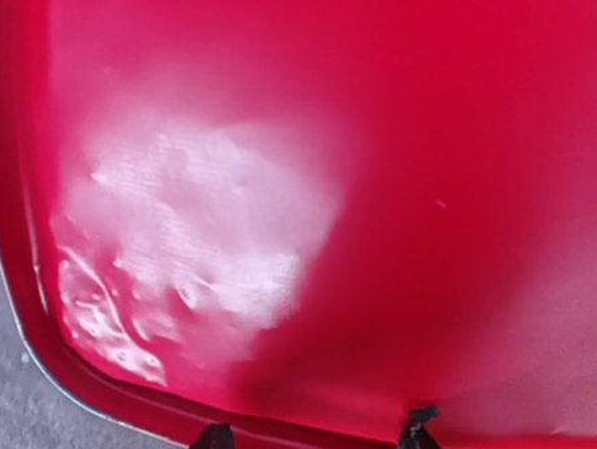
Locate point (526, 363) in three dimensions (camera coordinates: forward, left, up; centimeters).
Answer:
(8.3, -4.6, -2.9)

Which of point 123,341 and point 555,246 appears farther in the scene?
point 123,341

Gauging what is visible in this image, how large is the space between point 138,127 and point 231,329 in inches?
1.79

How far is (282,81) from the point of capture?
7.2 cm

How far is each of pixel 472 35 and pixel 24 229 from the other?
105 mm

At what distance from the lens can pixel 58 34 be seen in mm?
78

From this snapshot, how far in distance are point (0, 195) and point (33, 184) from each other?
1.1 centimetres

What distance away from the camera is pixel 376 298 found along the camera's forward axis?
0.08m

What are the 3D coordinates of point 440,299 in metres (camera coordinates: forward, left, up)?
(0.082, -0.026, -0.014)

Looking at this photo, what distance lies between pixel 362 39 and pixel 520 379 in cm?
7.4

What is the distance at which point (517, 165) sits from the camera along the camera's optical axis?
6.9 centimetres

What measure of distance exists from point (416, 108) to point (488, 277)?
3.3cm

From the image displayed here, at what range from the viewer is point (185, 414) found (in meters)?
0.11

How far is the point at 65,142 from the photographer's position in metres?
0.09

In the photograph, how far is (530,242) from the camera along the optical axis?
0.07m

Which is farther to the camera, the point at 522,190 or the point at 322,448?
the point at 322,448

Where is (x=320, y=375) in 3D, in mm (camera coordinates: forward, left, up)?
(95, -5, -32)

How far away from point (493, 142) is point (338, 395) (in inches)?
2.44

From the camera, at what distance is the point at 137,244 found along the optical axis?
0.09 metres

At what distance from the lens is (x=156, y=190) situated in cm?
8.6
